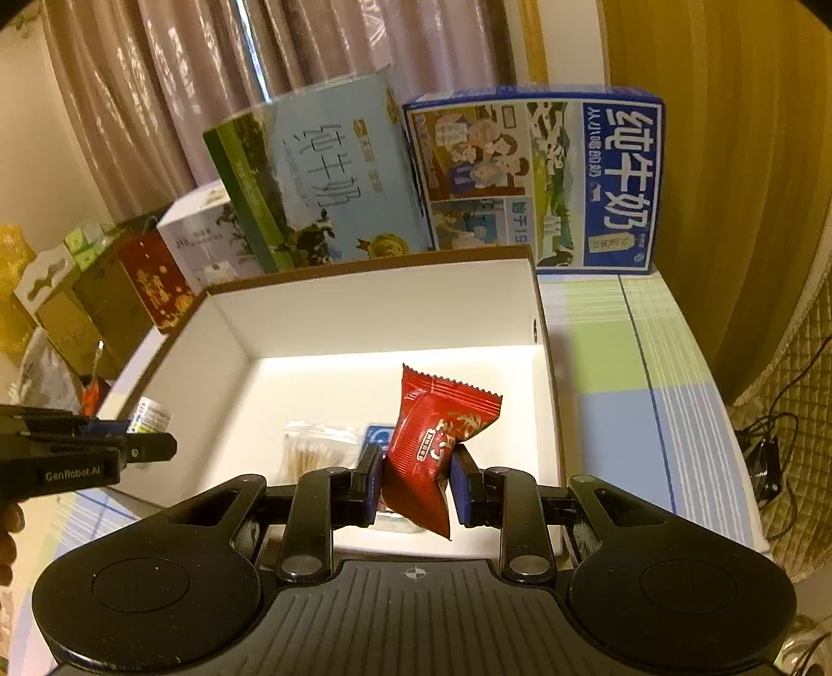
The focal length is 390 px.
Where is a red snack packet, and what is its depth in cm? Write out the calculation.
Pixel: (440, 412)
Opposite edges: (407, 517), (454, 381)
Size in pixels = √((454 − 407)² + (517 − 381)²) = 144 px
Actual size ≈ 5.4 cm
Depth = focal length × actual size ÷ size in pixels = 390 × 5.4 ÷ 144 = 14.6 cm
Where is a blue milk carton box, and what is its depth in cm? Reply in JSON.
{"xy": [316, 167], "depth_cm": 35.9}
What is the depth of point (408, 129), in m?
0.36
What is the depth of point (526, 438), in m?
0.31
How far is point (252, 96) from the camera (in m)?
1.01
